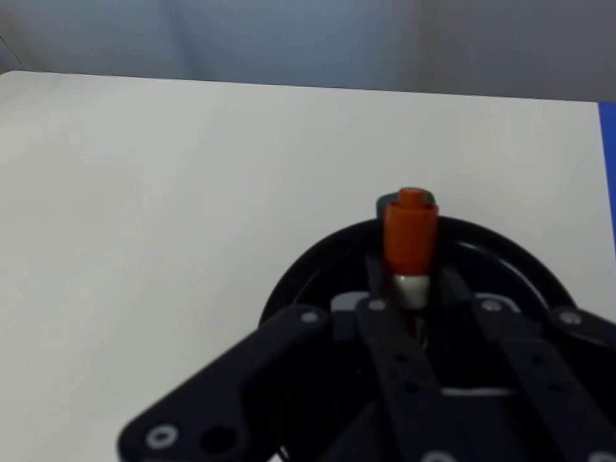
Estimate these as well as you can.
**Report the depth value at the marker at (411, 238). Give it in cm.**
15.4

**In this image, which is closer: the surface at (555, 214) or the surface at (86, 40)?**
surface at (555, 214)

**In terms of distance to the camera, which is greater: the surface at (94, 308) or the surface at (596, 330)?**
surface at (94, 308)

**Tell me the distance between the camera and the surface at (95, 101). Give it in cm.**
39.1

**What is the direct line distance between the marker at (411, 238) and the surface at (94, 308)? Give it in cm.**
20.8

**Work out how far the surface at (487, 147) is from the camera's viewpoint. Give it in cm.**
30.3

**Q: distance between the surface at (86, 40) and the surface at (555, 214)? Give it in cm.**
132.5

